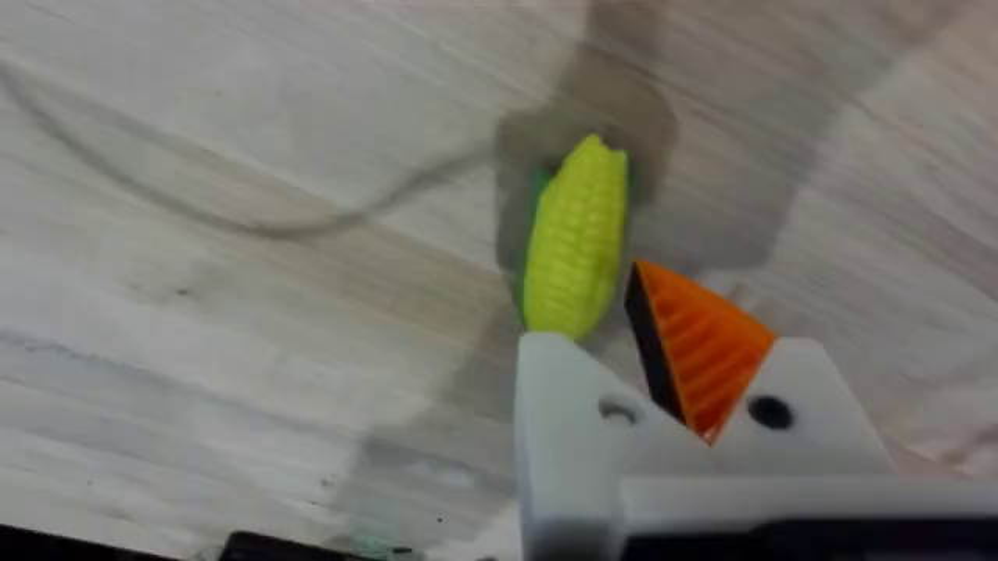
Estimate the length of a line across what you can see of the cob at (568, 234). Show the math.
True size ~ 3.2 cm
Opposite edges: (530, 228), (624, 244)
Size in pixels = sqrt((624 - 530)**2 + (244 - 228)**2) = 95 px
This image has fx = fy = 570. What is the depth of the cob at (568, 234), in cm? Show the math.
Depth = focal length * true size / size in pixels = 570 * 3.2 / 95 = 19.2 cm
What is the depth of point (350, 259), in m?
0.22
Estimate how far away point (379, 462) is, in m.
0.30
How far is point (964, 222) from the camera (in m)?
0.21
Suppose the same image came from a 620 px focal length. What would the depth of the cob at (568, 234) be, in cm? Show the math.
Depth = focal length * true size / size in pixels = 620 * 3.2 / 95 = 20.9 cm
